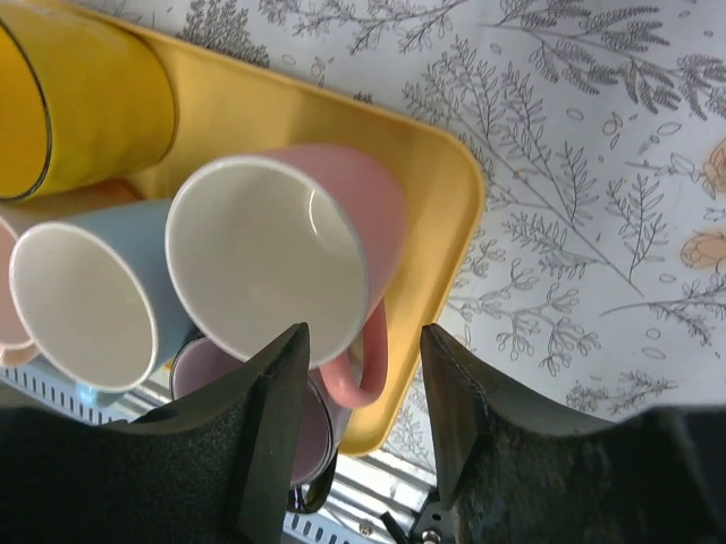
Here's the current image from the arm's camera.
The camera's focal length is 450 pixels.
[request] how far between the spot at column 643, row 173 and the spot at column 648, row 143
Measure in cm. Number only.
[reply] 1.4
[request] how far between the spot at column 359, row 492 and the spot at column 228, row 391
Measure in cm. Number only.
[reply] 28.0
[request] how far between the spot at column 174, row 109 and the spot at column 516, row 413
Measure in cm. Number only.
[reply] 26.6
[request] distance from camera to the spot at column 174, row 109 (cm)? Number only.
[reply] 26.3
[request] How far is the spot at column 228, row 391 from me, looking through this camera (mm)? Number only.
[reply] 88
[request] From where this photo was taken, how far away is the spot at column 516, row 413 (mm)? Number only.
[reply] 73
